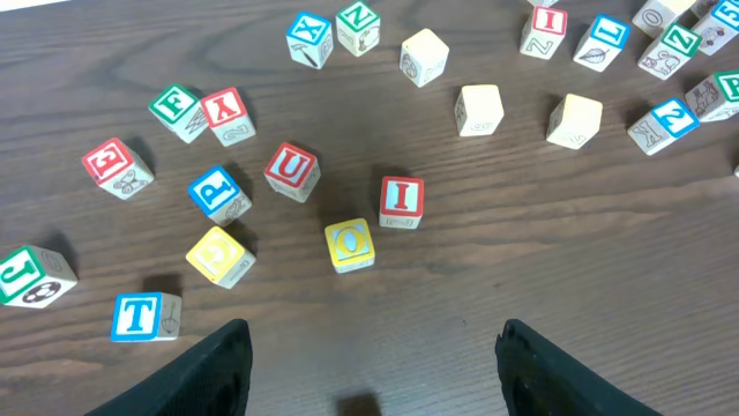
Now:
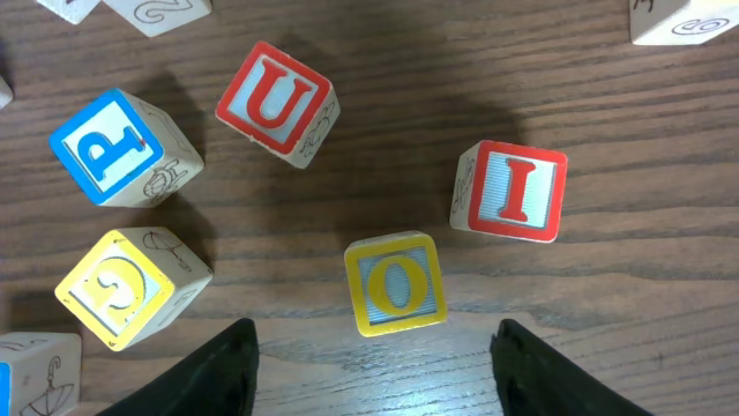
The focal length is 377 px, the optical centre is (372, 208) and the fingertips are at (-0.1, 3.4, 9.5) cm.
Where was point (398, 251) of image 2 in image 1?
[350, 226]
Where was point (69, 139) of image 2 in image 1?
[196, 187]
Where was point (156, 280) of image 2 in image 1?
[235, 248]
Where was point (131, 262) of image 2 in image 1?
[223, 241]
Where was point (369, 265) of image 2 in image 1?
[337, 233]
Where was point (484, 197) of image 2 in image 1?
[387, 199]
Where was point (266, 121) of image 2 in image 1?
[287, 174]
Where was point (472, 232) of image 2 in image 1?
[386, 221]
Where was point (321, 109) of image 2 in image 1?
[312, 168]
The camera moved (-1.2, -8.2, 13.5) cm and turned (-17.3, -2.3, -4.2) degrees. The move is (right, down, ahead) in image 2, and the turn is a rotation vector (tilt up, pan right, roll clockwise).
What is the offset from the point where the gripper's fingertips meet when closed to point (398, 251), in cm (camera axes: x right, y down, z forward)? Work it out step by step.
Same point in image 1: (350, 226)
Lens distortion: small
Corrected for the turn = (350, 226) rotated by (17.3, 2.3, 4.2) degrees = (368, 109)
Disparity in y = 109 − 251 = -142 px
Pixels from centre = 109 − 208 = -99 px
Depth = (focal length × move down − pixels from centre × move ahead) ÷ disparity = (377 × (-8.2) − (-99) × 13.5) ÷ (-142) = (-3091.4 − (-1336.5)) ÷ (-142) = -1754.9 ÷ (-142) = 12.4 cm
Right of the camera = (x − centre x) × depth ÷ focal length = (398 − 372) × 12.4 ÷ 377 = 0.9 cm
Down from the camera = (y − centre y) × depth ÷ focal length = (251 − 208) × 12.4 ÷ 377 = 1.4 cm
From the fingertips = (right, down, depth) − fingertips = (0.9, 1.4, 12.4) − (-0.1, 3.4, 9.5) = (1.0, -2.0, 2.9) cm
Would closing now pinch that exact spot? no
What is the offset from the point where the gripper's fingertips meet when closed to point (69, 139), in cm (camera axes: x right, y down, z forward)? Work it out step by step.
Same point in image 1: (196, 187)
Lens distortion: small
Corrected for the turn = (196, 187) rotated by (17.3, 2.3, 4.2) degrees = (209, 55)
Disparity in x = 209 − 69 = 140 px
Pixels from centre = 209 − 372 = -163 px
Depth = (focal length × move right − pixels from centre × move ahead) ÷ disparity = (377 × (-1.2) − (-163) × 13.5) ÷ 140 = (-452.4 − (-2200.5)) ÷ 140 = 1748.1 ÷ 140 = 12.5 cm
Right of the camera ≈ -10.2 cm
Down from the camera ≈ -2.3 cm
From the fingertips = (right, down, depth) − fingertips = (-10.2, -2.3, 12.5) − (-0.1, 3.4, 9.5) = (-10.1, -5.7, 3.0) cm
Would closing now pinch that exact spot? no
